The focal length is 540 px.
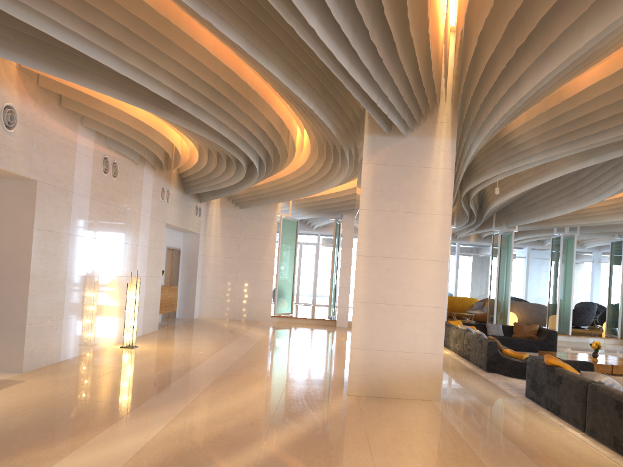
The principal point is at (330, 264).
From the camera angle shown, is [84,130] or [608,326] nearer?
[84,130]

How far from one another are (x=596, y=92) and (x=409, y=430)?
437 cm

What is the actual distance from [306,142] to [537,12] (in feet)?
24.3

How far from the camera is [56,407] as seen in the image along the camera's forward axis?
5.69m

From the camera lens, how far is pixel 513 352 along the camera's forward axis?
386 inches

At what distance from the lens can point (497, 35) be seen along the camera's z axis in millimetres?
4837

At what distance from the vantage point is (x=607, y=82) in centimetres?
602

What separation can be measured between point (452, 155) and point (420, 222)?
1002mm

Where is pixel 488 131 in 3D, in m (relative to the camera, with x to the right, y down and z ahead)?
(1.98, -1.66, 6.72)

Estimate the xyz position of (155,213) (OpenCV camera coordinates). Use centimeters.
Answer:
(-396, -117, 1224)

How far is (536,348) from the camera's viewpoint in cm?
1333

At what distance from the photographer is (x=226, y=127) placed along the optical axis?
7876 millimetres

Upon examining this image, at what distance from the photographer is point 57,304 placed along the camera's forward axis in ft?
26.4

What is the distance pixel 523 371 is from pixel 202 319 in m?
10.1

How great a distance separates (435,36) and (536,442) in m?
4.49

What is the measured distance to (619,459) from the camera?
5.14 m

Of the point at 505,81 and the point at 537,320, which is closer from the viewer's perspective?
the point at 505,81

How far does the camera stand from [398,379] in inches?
284

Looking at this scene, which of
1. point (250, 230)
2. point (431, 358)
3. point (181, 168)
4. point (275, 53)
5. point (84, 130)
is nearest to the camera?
point (275, 53)

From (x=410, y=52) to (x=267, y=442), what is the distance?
14.1ft

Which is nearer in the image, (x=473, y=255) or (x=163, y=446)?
(x=163, y=446)

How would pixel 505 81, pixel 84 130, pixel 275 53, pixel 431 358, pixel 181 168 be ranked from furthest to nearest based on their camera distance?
pixel 181 168
pixel 84 130
pixel 431 358
pixel 505 81
pixel 275 53

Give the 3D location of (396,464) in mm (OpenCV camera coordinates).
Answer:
(567, 1716, 4620)
